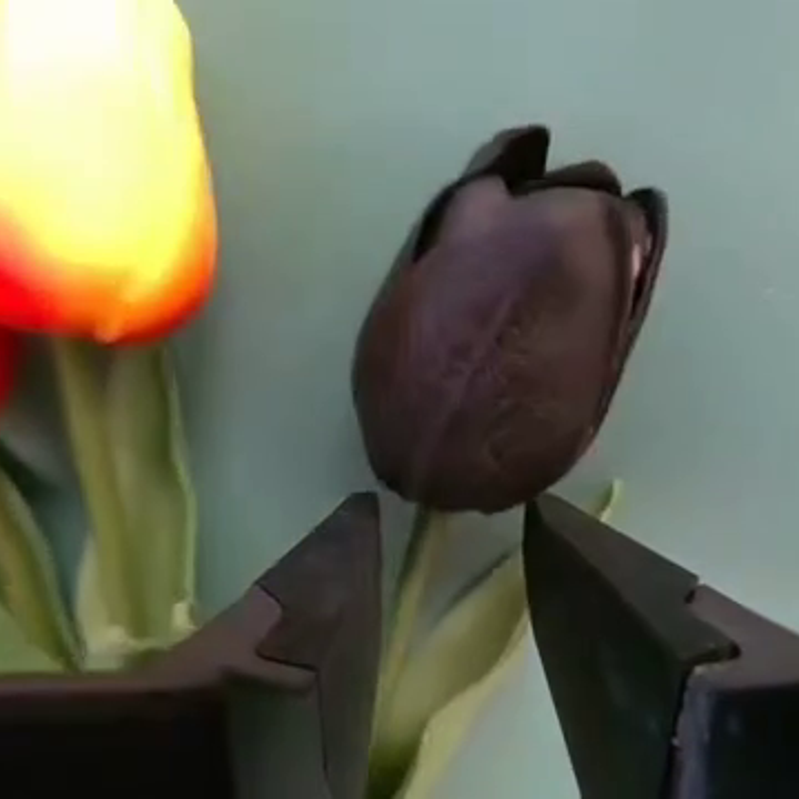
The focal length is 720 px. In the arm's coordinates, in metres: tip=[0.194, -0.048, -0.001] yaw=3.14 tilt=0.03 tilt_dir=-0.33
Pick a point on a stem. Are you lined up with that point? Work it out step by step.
Stem: pixel (416, 582)
Spot straight below the gripper: (468, 505)
Error right in the picture: about -0.008 m
Error up in the picture: about -0.013 m
Picture right, in the arm's axes = (cos(yaw), sin(yaw)) = (cos(3.14), sin(3.14)) = (-1.000, 0.002)
Picture up, in the arm's axes = (-sin(yaw), cos(yaw)) = (-0.002, -1.000)
Move = error right * picture right + error up * picture up = -0.008 * (-1.000, 0.002) + (-0.013) * (-0.002, -1.000) = (0.008, 0.013) m
Goal = tip + move = (0.194, -0.048) + (0.008, 0.013) = (0.202, -0.035) m
Length of the move = sqrt(0.008^2 + 0.013^2) = 0.015 m
Lined up (within 0.02 m)? 0.015 < 0.02, so yes
